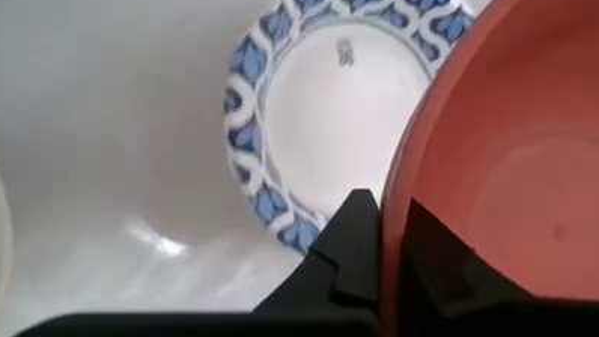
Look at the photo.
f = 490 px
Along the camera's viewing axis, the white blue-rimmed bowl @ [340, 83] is 30 centimeters out.
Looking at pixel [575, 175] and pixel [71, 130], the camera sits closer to pixel [575, 175].
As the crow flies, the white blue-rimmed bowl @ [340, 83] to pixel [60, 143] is 16 centimeters.
